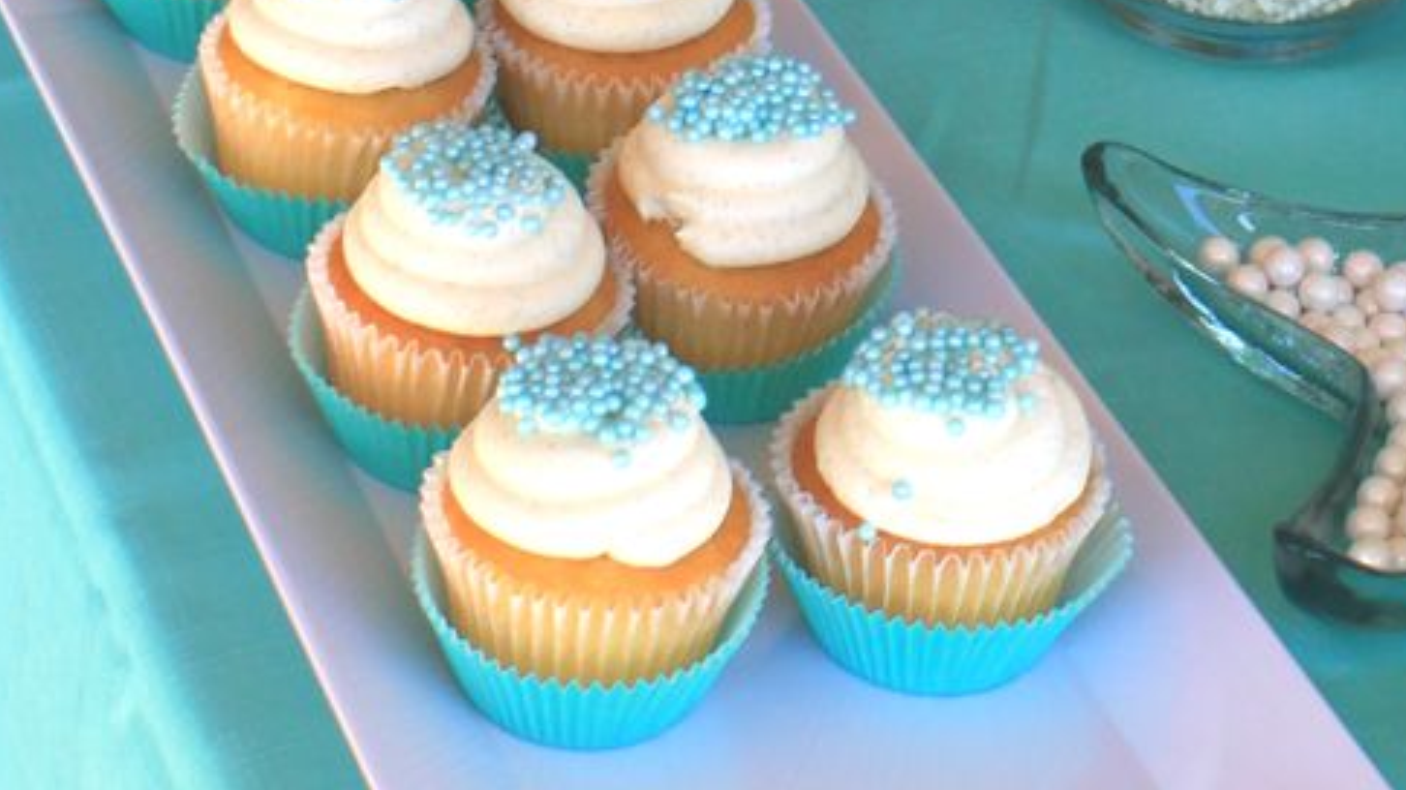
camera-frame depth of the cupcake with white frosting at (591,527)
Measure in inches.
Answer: 39.5 inches
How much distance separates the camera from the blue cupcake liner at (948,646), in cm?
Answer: 104.0 centimeters
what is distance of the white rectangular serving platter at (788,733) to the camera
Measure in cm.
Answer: 104.3 centimeters
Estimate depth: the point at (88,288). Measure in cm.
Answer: 114.6 centimeters
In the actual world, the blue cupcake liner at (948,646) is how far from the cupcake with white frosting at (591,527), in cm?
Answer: 8.6 centimeters
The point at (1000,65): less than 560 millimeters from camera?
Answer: no
